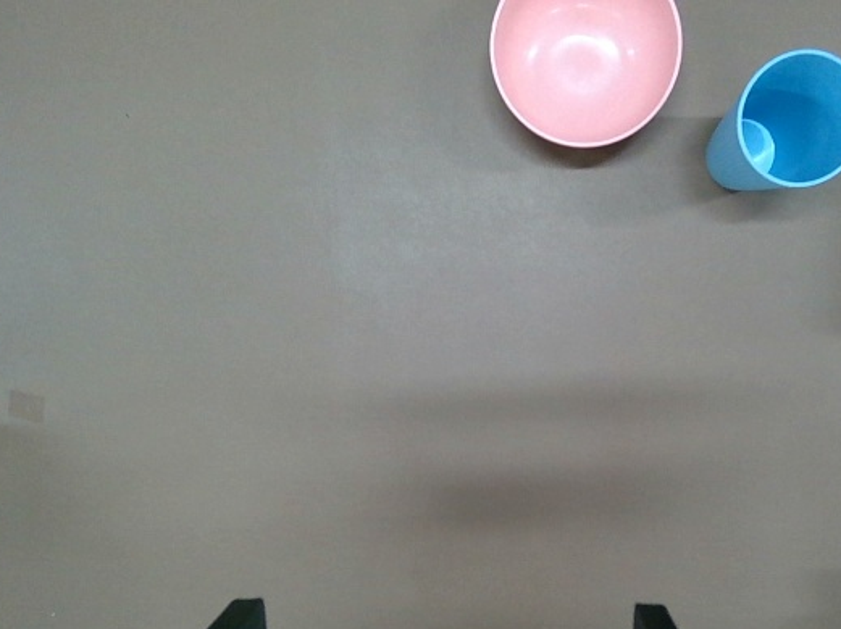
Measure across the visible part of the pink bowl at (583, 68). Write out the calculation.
Real size: about 13.1 cm
Edges: (493, 73), (677, 73)
Size in the image = 677 - 493 = 184 px
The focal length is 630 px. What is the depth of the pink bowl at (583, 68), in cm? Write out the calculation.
Distance from the camera = focal length * real size / size in the image = 630 * 13.1 / 184 = 44.9 cm
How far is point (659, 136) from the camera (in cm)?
49.6
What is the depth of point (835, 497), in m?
0.542
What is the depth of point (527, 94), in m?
0.469
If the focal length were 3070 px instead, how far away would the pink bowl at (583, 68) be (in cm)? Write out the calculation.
Distance from the camera = focal length * real size / size in the image = 3070 * 13.1 / 184 = 218.6 cm
